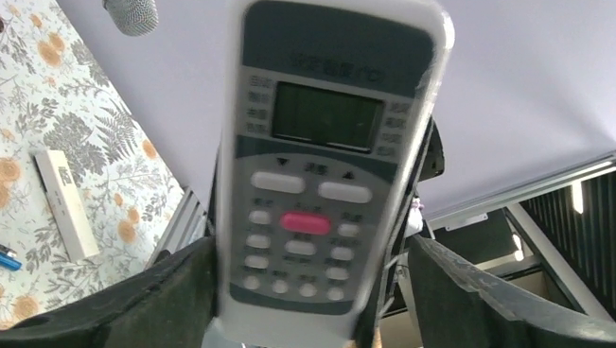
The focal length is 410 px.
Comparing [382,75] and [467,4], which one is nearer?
[382,75]

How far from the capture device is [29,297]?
1.543ft

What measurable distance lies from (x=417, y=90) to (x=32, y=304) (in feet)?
1.747

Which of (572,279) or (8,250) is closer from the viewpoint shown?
(8,250)

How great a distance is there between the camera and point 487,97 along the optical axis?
32.75 inches

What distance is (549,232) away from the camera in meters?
4.147

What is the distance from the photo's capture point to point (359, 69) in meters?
0.101

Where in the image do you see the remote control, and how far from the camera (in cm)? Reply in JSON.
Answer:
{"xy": [327, 152], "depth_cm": 11.3}

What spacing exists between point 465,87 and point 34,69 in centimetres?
75.1

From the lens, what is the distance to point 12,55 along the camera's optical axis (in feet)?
1.938

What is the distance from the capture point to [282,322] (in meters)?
0.145

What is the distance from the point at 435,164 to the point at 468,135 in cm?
64.0

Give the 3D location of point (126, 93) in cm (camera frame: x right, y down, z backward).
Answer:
(-35.7, -15.9, -82.3)

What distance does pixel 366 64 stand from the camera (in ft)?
0.328

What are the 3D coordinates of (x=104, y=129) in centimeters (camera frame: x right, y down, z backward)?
(-35.4, -7.8, -72.5)

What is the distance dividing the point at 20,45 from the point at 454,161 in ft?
2.671

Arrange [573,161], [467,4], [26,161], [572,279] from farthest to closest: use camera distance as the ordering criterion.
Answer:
1. [572,279]
2. [573,161]
3. [467,4]
4. [26,161]

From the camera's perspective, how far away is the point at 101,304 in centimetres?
8.4
